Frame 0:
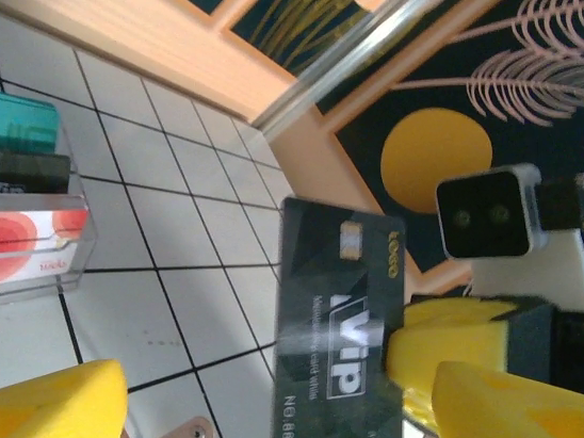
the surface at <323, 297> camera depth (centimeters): 12.5
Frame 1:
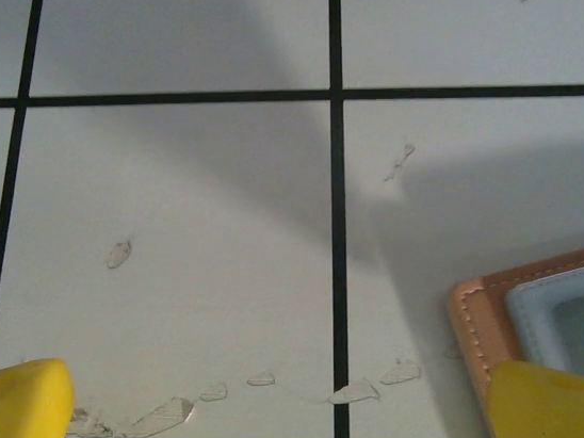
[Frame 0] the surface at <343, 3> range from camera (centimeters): 70.9
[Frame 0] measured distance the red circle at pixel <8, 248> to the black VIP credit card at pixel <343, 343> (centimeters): 23.4
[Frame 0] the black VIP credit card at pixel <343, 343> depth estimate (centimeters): 12.8
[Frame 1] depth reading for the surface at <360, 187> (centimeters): 12.1
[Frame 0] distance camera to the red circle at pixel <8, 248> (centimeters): 25.6
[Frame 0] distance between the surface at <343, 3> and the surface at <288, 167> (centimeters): 30.9
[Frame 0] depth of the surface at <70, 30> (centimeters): 50.7
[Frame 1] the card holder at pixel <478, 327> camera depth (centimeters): 11.1
